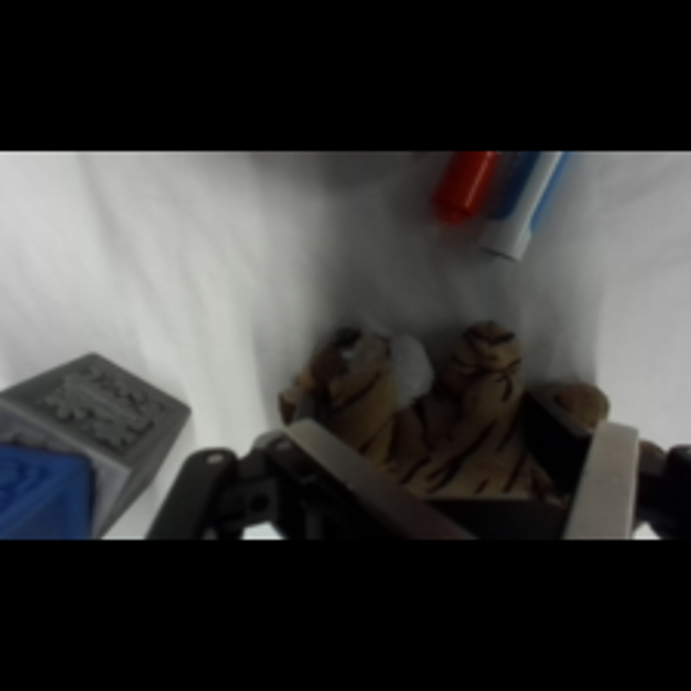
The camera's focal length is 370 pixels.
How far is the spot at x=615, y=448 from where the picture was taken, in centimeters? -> Estimated at 9.8 centimeters.
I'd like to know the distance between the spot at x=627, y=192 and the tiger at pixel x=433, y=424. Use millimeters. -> approx 123 millimeters
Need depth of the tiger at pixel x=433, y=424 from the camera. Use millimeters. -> It's roughly 143 millimeters from the lens.
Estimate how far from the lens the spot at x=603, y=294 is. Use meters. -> Roughly 0.163 meters from the viewpoint.
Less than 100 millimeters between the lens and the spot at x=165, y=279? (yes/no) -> No
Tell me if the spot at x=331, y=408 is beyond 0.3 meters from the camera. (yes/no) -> No
